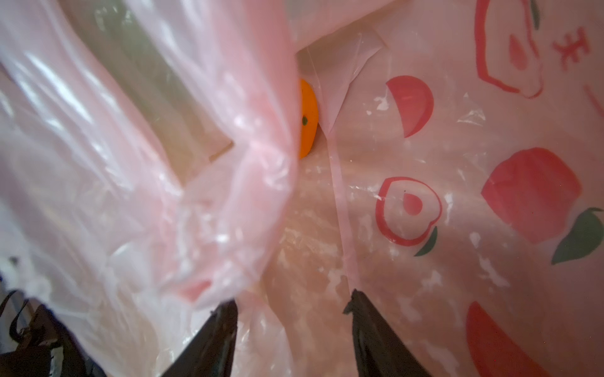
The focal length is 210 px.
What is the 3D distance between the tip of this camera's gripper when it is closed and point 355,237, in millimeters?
93

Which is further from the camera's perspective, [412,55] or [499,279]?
[412,55]

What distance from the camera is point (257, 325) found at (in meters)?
0.177

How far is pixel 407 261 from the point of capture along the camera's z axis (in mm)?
153

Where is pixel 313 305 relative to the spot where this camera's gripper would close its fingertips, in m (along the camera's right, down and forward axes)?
(0.016, 0.042, 0.075)

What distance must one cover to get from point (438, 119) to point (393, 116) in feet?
0.113

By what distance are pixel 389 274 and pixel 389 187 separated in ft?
0.206

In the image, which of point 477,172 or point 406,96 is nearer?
point 477,172

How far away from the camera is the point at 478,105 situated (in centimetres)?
16.6

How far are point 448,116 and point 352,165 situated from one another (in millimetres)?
84

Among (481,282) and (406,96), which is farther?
(406,96)

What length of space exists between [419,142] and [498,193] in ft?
0.198

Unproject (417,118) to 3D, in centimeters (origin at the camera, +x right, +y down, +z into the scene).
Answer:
(10.6, -5.2, 18.1)

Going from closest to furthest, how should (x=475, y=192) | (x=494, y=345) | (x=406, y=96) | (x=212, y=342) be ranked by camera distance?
(x=212, y=342) < (x=494, y=345) < (x=475, y=192) < (x=406, y=96)

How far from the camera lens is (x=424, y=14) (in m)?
0.210

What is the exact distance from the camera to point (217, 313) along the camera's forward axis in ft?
0.256

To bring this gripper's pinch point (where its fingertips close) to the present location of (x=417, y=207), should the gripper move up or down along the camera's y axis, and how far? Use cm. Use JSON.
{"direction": "up", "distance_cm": 3.3}

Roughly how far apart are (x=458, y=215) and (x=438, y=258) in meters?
0.033

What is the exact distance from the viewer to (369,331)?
7.2 centimetres

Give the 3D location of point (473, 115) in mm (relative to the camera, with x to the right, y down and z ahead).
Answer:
(139, -49, 165)

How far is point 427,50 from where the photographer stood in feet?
0.645

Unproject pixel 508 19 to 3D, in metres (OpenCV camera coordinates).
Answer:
(0.178, -0.127, 0.176)

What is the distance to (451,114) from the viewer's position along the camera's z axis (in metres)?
0.171

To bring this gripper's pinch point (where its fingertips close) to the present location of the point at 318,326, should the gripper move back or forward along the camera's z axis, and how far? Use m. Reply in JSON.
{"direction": "forward", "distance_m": 0.069}

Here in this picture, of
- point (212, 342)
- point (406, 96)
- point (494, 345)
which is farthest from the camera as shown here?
point (406, 96)

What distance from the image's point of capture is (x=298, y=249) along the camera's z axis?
0.615 ft

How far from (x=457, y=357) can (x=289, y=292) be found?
0.382 feet
